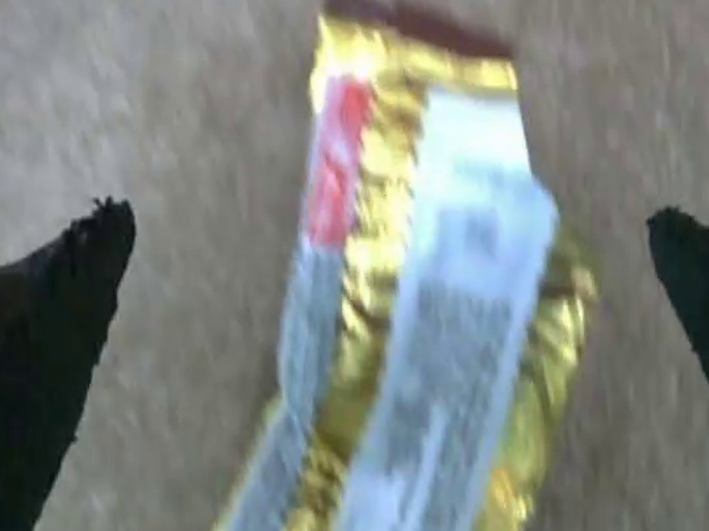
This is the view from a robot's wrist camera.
From this vantage point, how far off is the surface at (x=574, y=178) in centimetres? Digits only.
19.1
What's the distance to the surface at (x=607, y=222) from the camera position in centimetres? Digits only.
18.7
What's the camera depth reading for the surface at (x=708, y=158) in centimetres? Digits only.
19.0
I wonder if the surface at (x=687, y=272) is further away from the camera than the surface at (x=270, y=59). True or false?
False.
How far is the surface at (x=634, y=157) to the surface at (x=270, y=59) in centimetres? Digits only.
11.6
How far into the scene is the surface at (x=634, y=157), counting from the camera in centimetres? Digits only.
19.2
